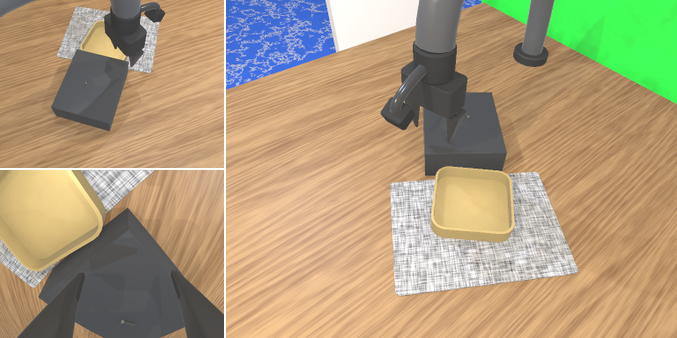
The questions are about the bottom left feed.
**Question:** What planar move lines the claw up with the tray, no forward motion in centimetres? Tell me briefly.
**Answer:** 9.8 cm to the left and 2.9 cm up should do it.

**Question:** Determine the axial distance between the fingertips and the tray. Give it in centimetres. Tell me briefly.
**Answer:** I'd say 8.6 cm.

